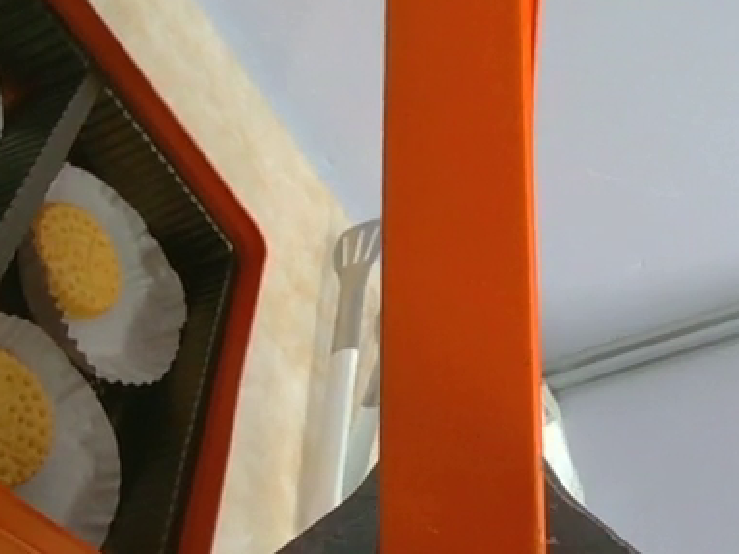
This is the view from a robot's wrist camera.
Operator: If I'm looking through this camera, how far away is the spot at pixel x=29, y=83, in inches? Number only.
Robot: 14.2
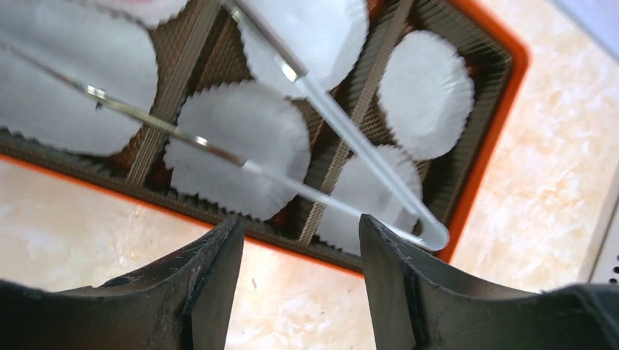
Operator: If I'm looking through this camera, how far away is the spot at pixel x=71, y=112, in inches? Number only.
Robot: 7.1
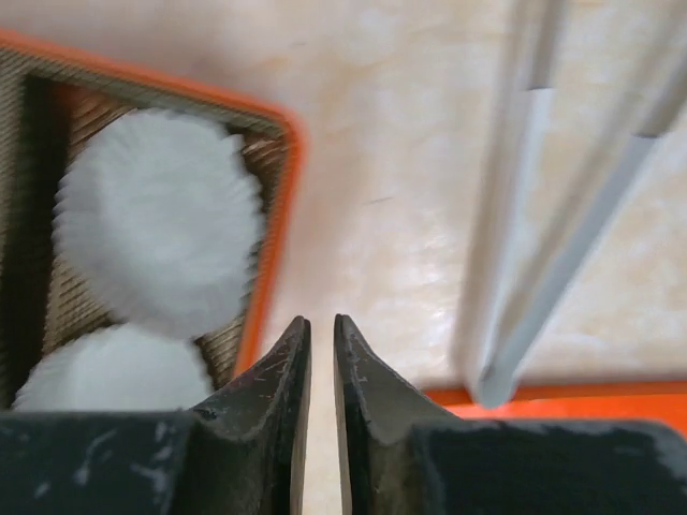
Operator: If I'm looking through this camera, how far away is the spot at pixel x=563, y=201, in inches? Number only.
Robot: 9.0
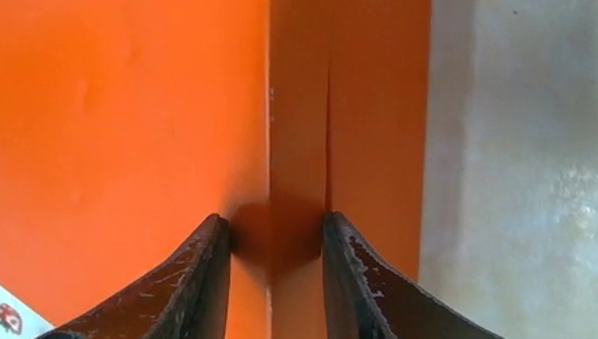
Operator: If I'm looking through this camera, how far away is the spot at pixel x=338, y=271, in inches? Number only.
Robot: 4.5
